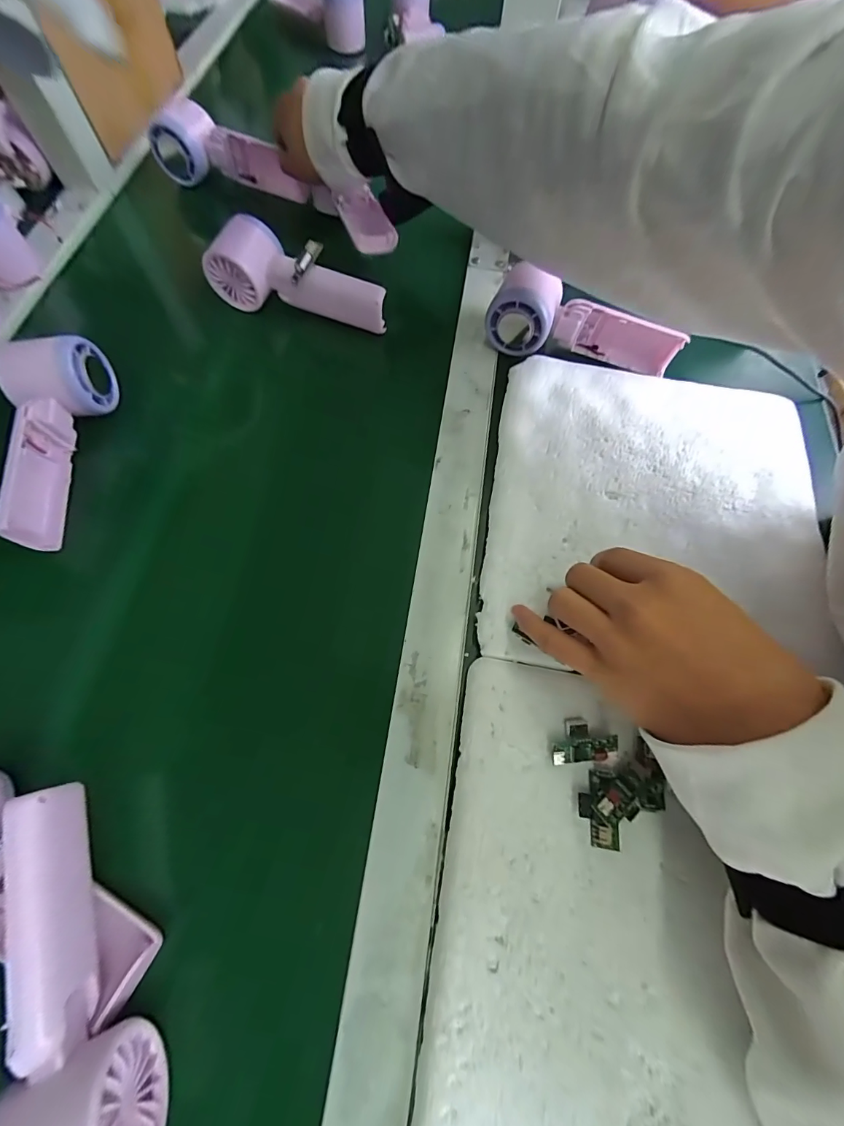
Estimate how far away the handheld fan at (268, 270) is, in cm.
38.1
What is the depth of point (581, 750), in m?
0.239
